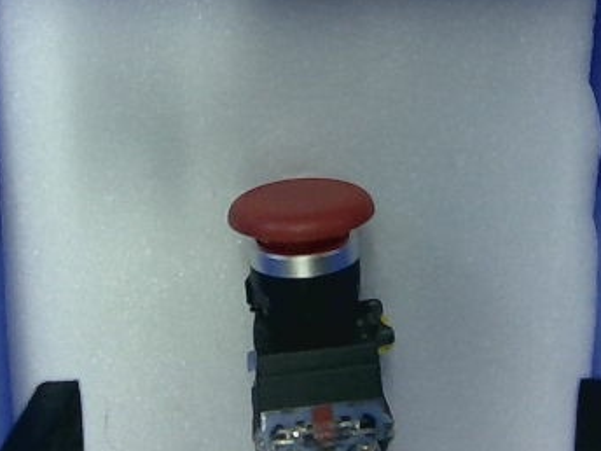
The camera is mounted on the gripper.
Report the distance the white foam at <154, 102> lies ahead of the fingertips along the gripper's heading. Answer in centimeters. 7.4 centimeters
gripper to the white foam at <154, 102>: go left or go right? Left
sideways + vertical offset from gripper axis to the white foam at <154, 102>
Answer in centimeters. 4.7 centimeters left, then 5.1 centimeters up
